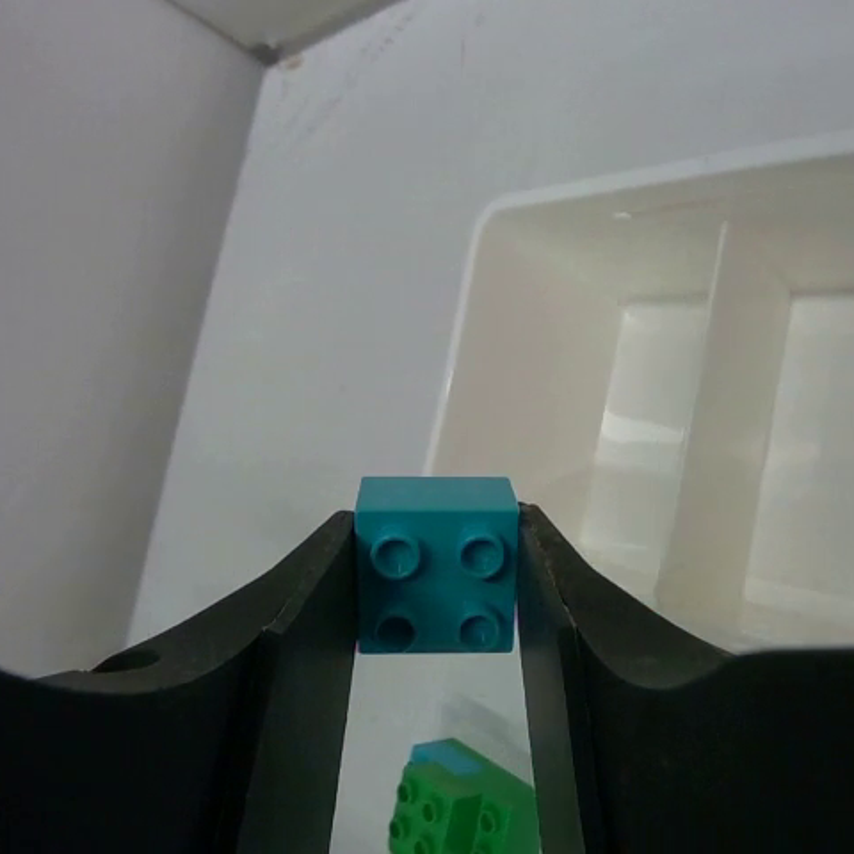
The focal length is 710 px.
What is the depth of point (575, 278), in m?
0.297
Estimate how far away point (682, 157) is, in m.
0.321
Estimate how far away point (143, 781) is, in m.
0.055
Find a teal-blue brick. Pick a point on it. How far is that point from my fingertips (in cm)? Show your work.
Where the fingertips would meet: at (439, 523), depth ≈ 14.9 cm
Teal-blue brick: at (438, 538), depth ≈ 13.1 cm
Forward = object depth - fingertip depth = 13.1 - 14.9 = -1.8 cm
Right of the fingertips ≈ 0.0 cm
Down from the fingertips ≈ 0.1 cm
Total distance = √(forward² + right² + down²) = √((-1.8)² + 0.0² + 0.1²) = 1.8 cm
